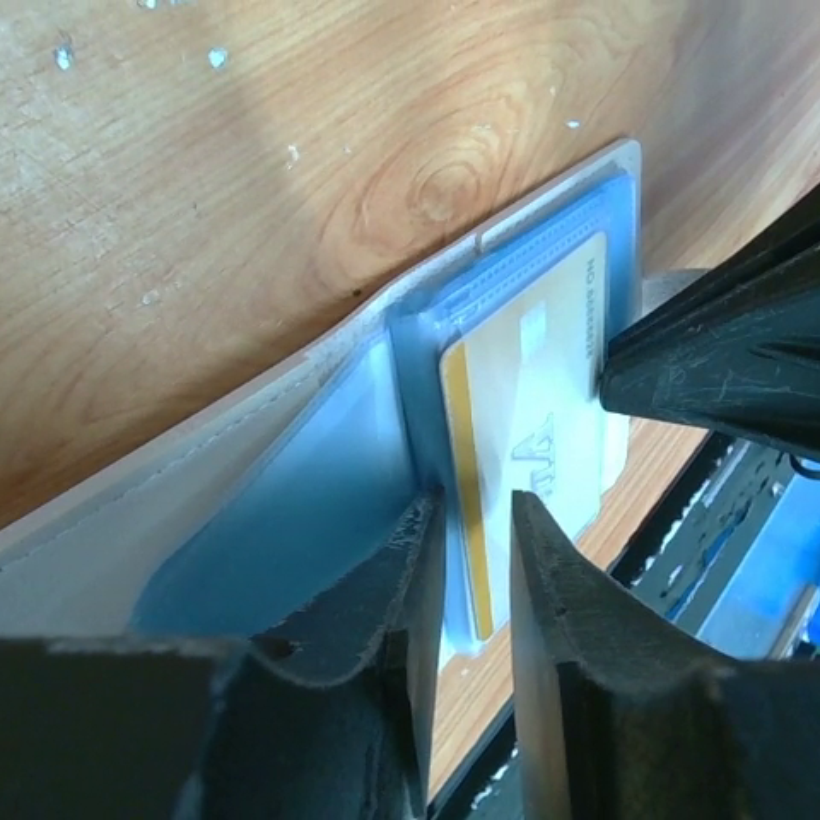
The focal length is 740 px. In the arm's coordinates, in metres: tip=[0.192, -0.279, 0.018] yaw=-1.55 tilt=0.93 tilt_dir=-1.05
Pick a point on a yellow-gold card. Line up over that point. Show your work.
Yellow-gold card: pixel (518, 366)
Where the gripper would land: (468, 498)
Offset right in the image ≈ 0.015 m
Offset up in the image ≈ 0.025 m
Image right, in the arm's axes = (cos(yaw), sin(yaw)) = (cos(-1.55), sin(-1.55)) = (0.021, -1.000)
Image up, in the arm's axes = (-sin(yaw), cos(yaw)) = (1.000, 0.021)
Move = offset right · image right + offset up · image up = 0.015 · (0.021, -1.000) + 0.025 · (1.000, 0.021) = (0.025, -0.014) m
Target = tip + move = (0.192, -0.279) + (0.025, -0.014) = (0.217, -0.293) m
Length of the move = √(0.025² + (-0.014)²) = 0.029 m
Already lined up (within 0.02 m)? 0.029 ≥ 0.02, so no
